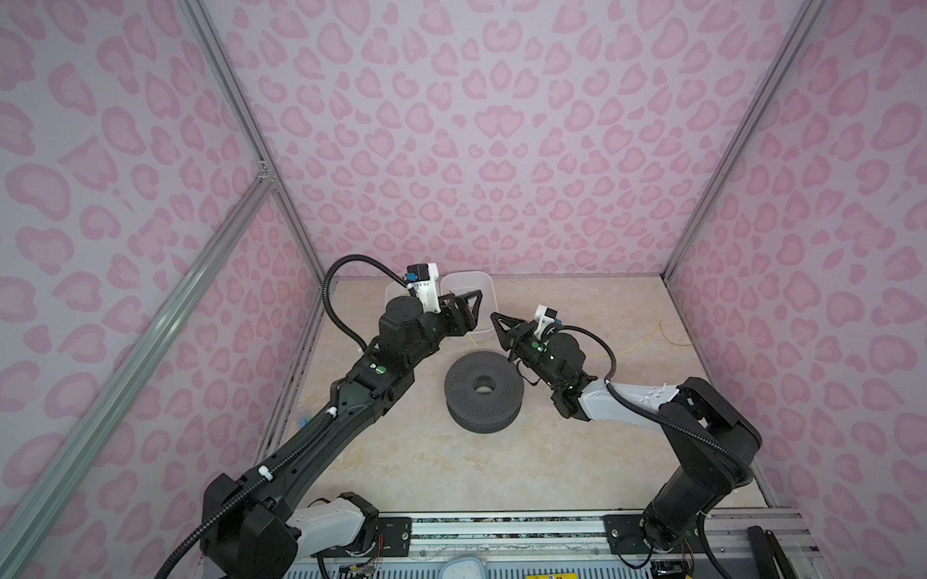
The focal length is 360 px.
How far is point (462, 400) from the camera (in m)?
0.876
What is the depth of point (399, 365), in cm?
57.7
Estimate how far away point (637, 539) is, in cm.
74.4
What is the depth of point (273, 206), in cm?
99.2
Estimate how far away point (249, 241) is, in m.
0.899
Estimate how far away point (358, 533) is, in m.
0.634
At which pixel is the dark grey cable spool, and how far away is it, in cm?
(490, 407), 86.3 cm
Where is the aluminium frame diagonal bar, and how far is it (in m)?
(170, 317), 0.628 m
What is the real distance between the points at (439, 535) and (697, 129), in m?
1.126
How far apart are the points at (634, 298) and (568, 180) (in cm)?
46.5
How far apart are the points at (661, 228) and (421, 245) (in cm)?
75.8
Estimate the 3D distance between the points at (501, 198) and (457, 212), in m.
0.136
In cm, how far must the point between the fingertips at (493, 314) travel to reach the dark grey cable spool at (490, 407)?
22.8
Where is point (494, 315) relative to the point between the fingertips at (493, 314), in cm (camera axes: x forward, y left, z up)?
-0.6, -0.2, -0.2
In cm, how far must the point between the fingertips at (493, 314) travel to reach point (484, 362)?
18.0
